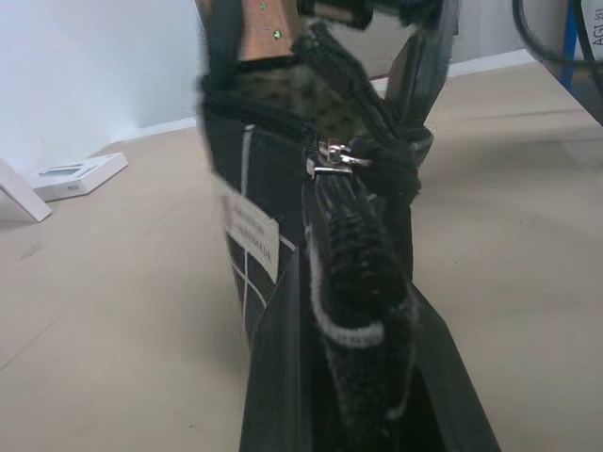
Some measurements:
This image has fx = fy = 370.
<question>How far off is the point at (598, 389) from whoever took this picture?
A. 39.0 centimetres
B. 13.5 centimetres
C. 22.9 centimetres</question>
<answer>B.</answer>
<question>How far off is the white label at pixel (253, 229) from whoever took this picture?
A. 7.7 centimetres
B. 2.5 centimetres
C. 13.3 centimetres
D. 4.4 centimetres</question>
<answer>C.</answer>
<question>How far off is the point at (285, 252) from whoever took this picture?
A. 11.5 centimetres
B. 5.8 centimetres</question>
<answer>A.</answer>
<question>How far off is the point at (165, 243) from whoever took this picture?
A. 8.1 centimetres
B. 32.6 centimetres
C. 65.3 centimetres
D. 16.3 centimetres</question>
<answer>B.</answer>
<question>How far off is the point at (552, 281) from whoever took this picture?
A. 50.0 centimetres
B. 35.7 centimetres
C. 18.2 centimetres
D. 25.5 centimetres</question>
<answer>C.</answer>
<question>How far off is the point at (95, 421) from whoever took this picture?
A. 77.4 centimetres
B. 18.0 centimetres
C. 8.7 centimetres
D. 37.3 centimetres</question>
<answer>B.</answer>
